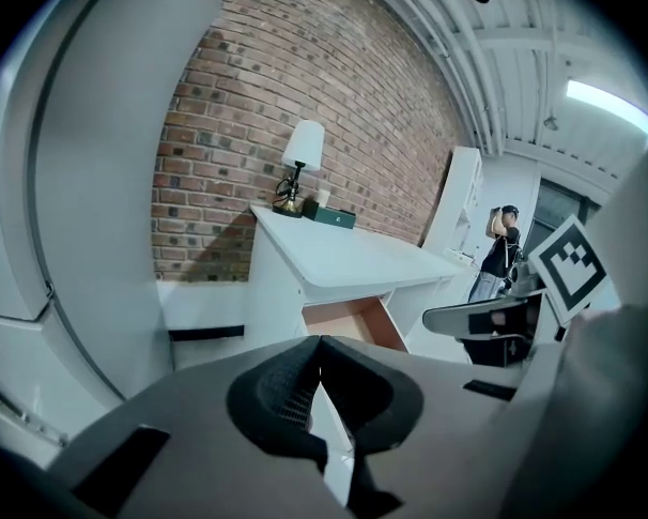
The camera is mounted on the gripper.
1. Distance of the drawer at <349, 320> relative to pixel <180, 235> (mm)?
780
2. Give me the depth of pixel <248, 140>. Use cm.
54.7
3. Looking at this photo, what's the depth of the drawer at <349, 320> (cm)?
54.2
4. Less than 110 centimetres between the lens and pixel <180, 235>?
Yes.
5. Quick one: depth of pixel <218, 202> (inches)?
23.5
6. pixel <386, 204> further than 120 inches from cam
No.
